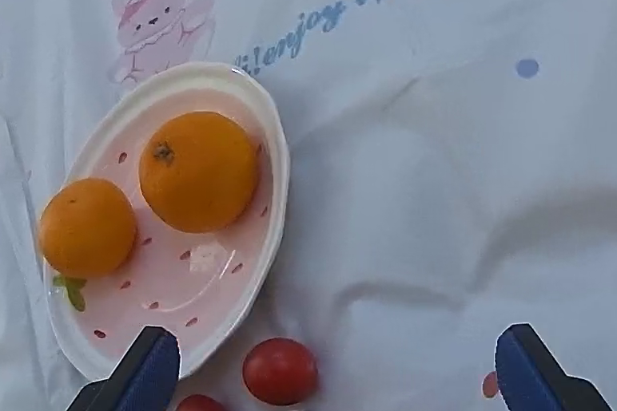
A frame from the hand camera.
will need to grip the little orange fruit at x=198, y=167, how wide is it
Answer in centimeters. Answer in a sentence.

A gripper closing on the little orange fruit at x=198, y=167 needs an opening of about 6 centimeters.

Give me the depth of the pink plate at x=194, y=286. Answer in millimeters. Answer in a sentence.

The pink plate at x=194, y=286 is at a depth of 263 millimeters.

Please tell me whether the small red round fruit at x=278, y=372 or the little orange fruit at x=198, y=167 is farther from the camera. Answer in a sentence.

Of the small red round fruit at x=278, y=372 and the little orange fruit at x=198, y=167, the one with the larger depth is the little orange fruit.

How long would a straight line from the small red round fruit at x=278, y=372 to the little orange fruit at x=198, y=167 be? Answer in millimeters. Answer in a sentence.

The Euclidean distance from the small red round fruit at x=278, y=372 to the little orange fruit at x=198, y=167 measures 103 millimeters.

